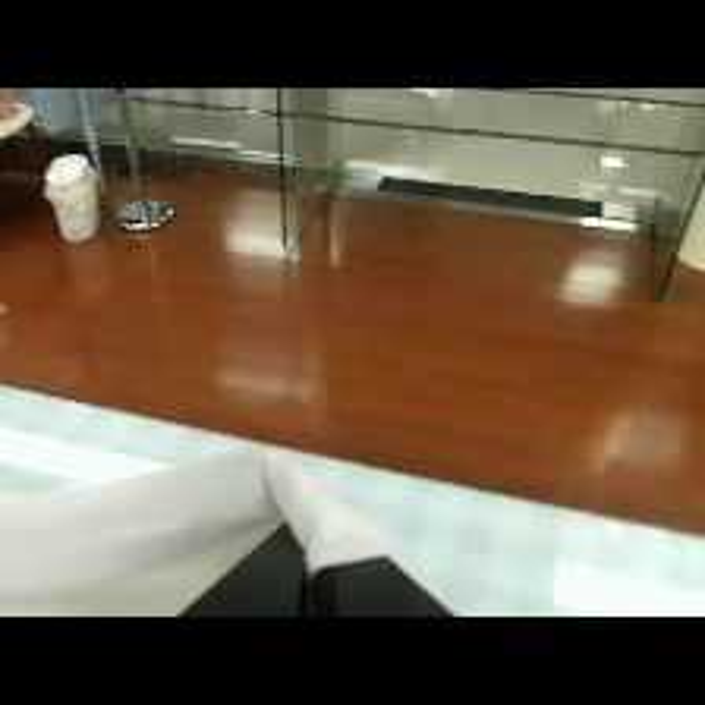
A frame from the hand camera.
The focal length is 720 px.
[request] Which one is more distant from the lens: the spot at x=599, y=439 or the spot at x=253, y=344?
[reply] the spot at x=253, y=344
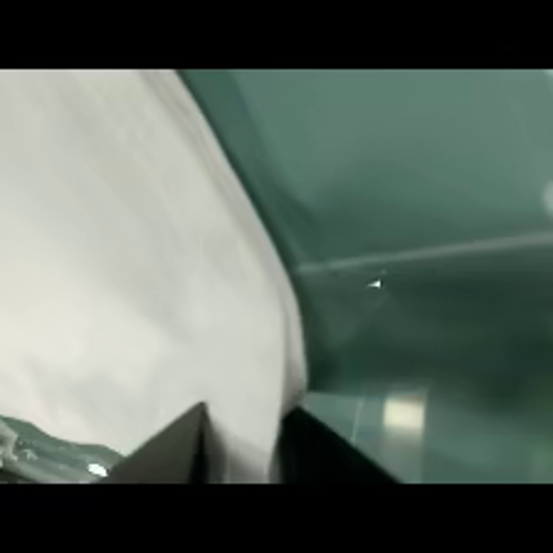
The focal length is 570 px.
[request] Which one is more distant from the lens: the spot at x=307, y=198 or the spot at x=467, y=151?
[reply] the spot at x=307, y=198
